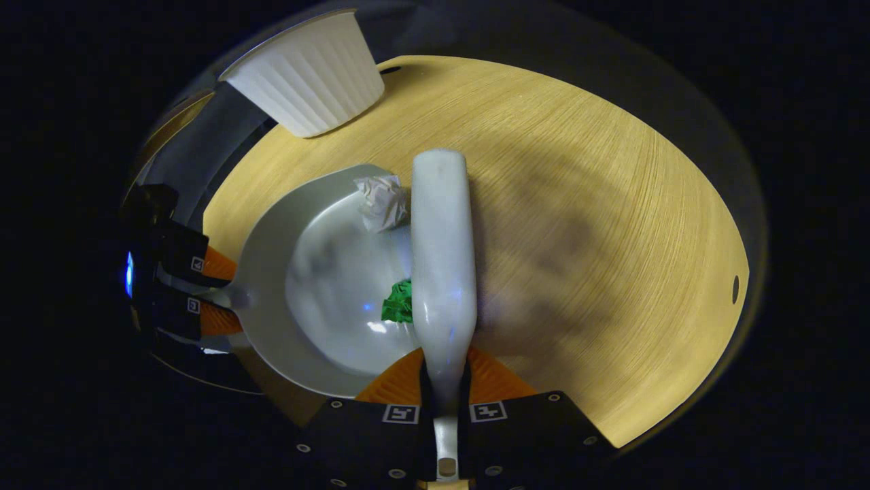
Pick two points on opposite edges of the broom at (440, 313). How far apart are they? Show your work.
True size: about 3.4 cm
Endpoints: (413, 315), (477, 312)
Size in the image = sqrt((477 - 413)^2 + (315 - 312)^2) = 64 px
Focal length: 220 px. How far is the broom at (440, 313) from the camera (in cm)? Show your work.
Depth = focal length * true size / size in the image = 220 * 3.4 / 64 = 11.7 cm
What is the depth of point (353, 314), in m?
0.164
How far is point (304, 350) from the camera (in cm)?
15.7
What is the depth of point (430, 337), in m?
0.107
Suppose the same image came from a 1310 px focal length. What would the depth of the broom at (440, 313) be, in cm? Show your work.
Depth = focal length * true size / size in the image = 1310 * 3.4 / 64 = 69.6 cm
